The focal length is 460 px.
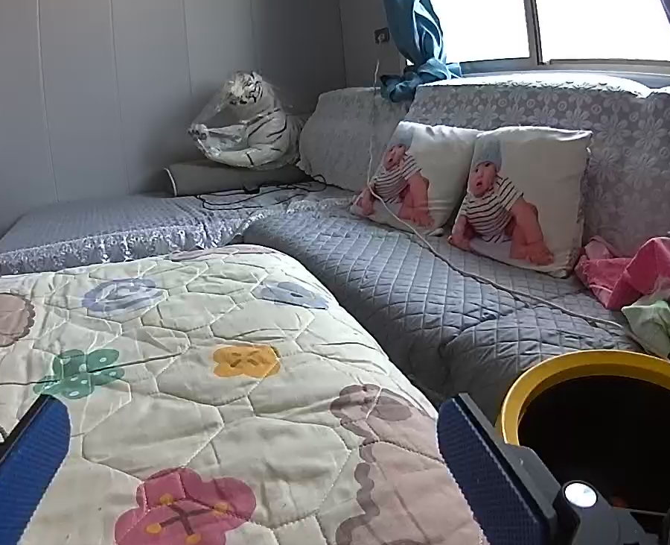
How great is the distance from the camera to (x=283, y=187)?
7.104 ft

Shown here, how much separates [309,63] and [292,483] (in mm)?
2641

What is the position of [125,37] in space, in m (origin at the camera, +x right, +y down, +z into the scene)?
(-1.047, -1.239, 1.979)

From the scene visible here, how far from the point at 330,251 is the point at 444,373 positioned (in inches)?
19.08

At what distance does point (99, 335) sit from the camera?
17.75 inches

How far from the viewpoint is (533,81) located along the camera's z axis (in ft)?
4.115

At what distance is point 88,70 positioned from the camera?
1.934 metres

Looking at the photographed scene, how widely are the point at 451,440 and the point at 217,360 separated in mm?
323

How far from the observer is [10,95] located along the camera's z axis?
175.5cm

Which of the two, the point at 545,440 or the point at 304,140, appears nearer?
the point at 545,440

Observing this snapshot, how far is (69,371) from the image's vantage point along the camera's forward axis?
0.379 m

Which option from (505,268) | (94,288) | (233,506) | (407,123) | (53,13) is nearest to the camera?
(233,506)

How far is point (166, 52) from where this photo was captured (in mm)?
2110

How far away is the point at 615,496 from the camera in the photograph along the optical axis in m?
0.404

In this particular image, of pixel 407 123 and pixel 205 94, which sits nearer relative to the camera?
pixel 407 123

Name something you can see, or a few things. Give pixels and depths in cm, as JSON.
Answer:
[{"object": "yellow-rimmed black round bin", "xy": [629, 446], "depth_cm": 39.7}]

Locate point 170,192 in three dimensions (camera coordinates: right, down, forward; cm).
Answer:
(-82.5, -40.6, 218.4)

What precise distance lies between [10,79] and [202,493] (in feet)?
7.903
